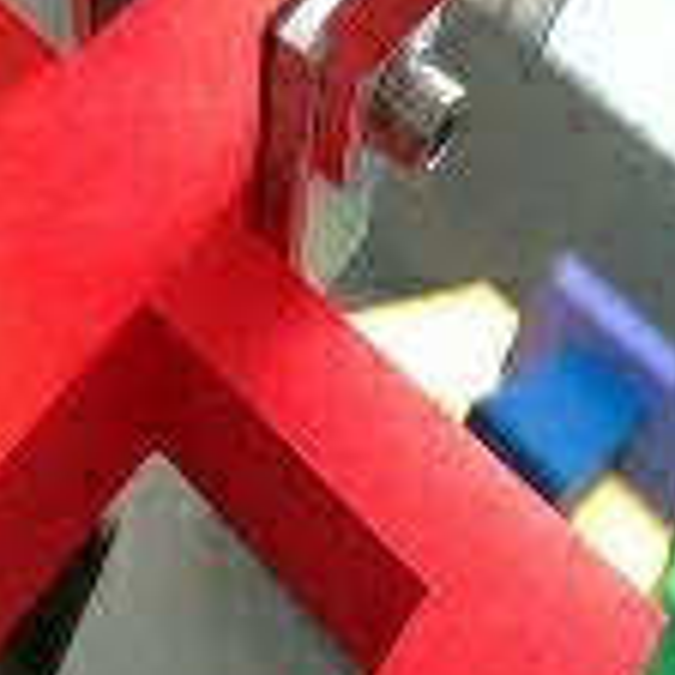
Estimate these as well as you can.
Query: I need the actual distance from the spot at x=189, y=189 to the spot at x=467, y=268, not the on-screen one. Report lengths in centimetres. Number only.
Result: 51.0
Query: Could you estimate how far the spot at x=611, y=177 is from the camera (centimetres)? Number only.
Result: 59.3
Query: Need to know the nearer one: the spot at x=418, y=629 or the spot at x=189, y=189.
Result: spot at x=418, y=629
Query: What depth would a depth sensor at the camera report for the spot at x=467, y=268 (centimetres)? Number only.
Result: 62.2
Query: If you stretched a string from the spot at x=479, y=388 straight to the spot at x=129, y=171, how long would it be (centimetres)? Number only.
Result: 31.8
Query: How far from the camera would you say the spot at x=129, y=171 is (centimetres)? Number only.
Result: 12.3
